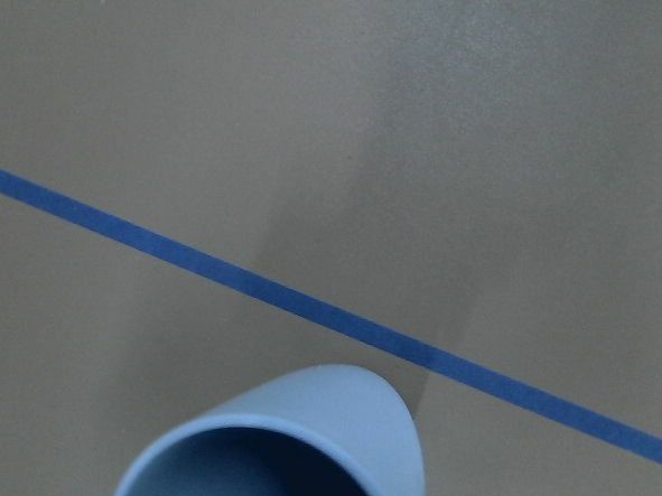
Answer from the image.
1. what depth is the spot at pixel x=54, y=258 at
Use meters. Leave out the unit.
0.234
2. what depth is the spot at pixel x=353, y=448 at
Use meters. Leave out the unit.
0.132
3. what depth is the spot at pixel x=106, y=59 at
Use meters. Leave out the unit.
0.230
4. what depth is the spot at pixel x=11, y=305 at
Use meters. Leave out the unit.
0.235
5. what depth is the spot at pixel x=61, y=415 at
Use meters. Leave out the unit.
0.235
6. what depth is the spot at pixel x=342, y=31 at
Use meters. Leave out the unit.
0.223
